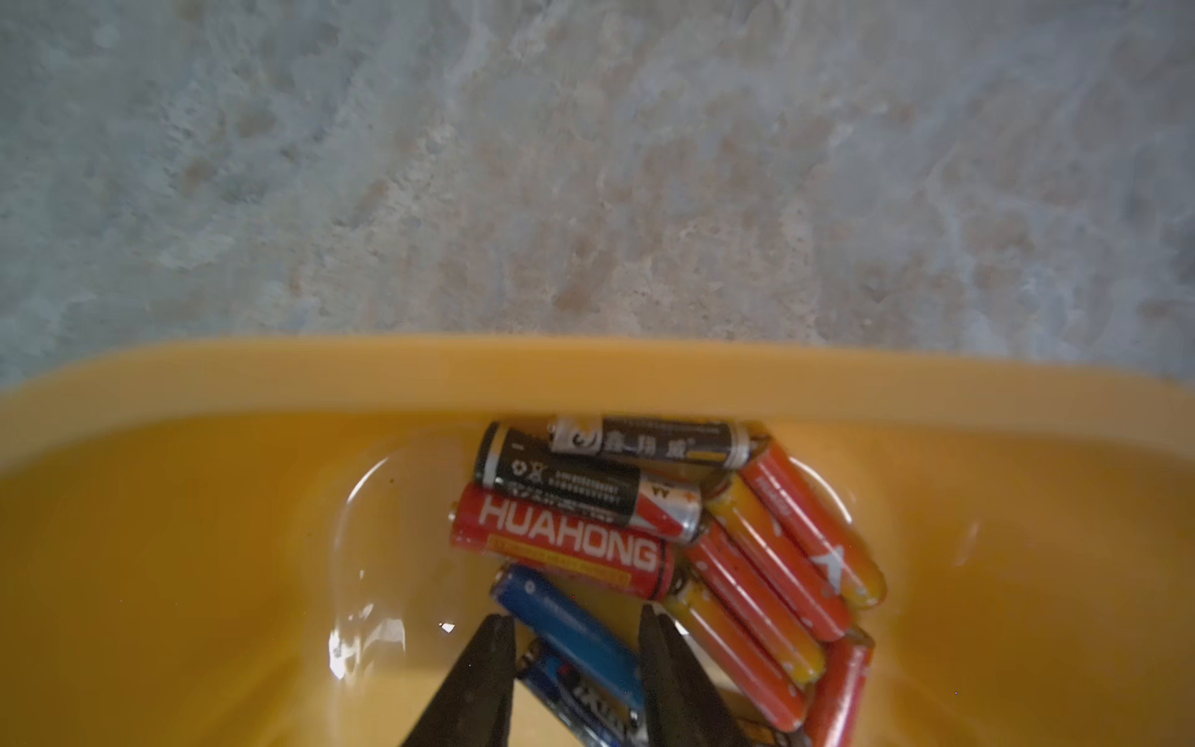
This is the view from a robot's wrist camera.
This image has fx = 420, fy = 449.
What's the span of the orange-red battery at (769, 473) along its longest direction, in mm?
The object referred to as the orange-red battery at (769, 473) is roughly 42 millimeters long.
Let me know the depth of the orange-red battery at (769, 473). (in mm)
From where the picture was taken, the orange-red battery at (769, 473) is about 88 millimeters away.
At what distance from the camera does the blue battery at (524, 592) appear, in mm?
As far as I can tell, the blue battery at (524, 592) is 88 millimeters from the camera.
